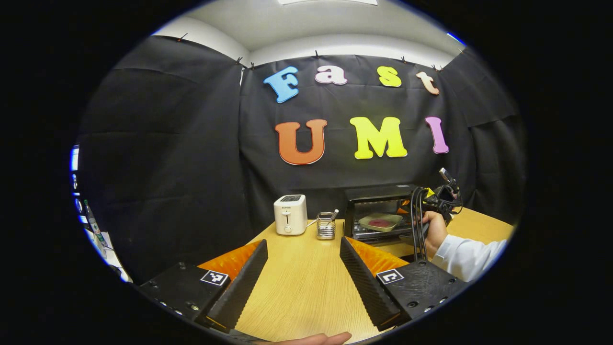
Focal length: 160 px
is the surface at 216,88 further away than 53cm from cam
(yes/no)
Yes.

From the surface at 216,88, how far is the surface at 308,236, in cm?
Around 104.8cm.

How far are the surface at 243,221 and the surface at 321,229 from each other, in cm?
Around 54.6cm.

